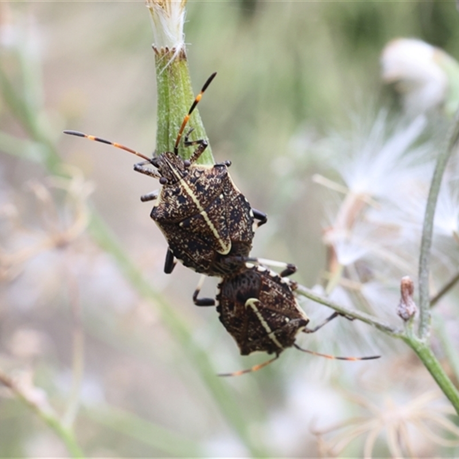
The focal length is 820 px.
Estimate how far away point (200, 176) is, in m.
0.057
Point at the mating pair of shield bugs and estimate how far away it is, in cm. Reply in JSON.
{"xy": [220, 245], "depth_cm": 5.9}
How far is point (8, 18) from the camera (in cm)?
7.7
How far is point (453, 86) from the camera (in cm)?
7.1
